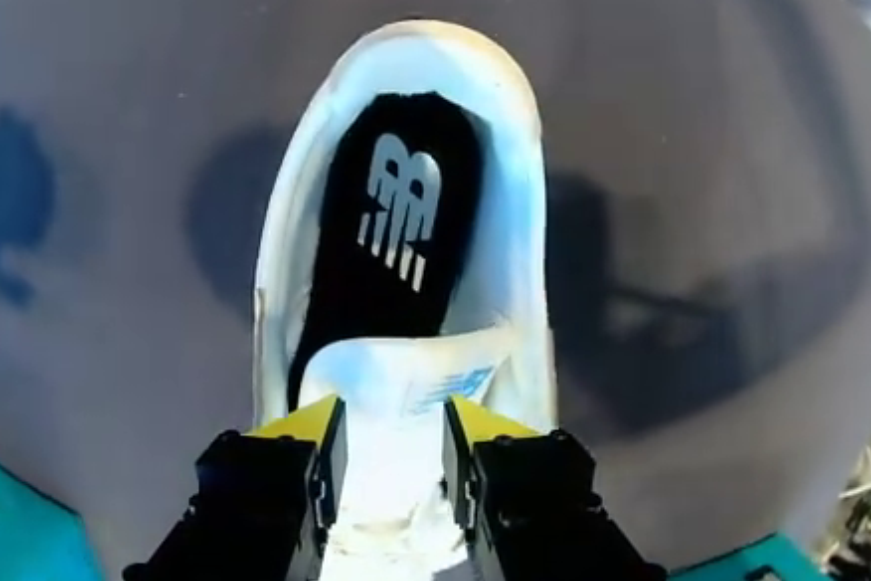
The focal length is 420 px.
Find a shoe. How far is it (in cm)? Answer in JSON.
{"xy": [402, 247], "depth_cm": 16.6}
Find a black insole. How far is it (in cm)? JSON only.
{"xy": [406, 168], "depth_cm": 16.1}
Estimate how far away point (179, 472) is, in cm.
21.7
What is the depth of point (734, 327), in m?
0.219
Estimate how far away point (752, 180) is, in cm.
21.0
